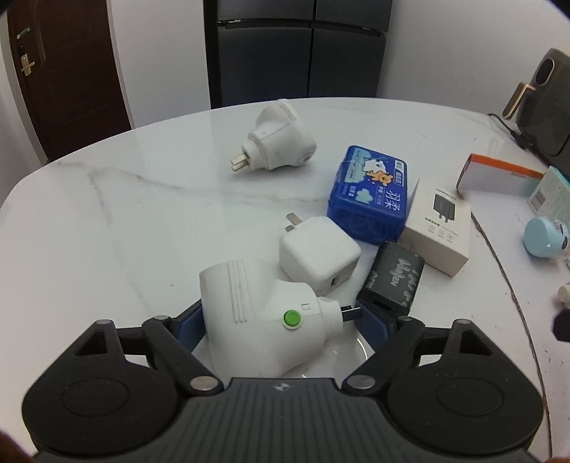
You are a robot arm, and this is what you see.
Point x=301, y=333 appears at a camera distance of 5 inches.
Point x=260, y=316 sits 4 inches from the camera.
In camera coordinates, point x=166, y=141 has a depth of 11 inches.
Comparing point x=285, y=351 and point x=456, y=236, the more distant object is point x=456, y=236.
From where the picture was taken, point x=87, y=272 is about 7 inches away.
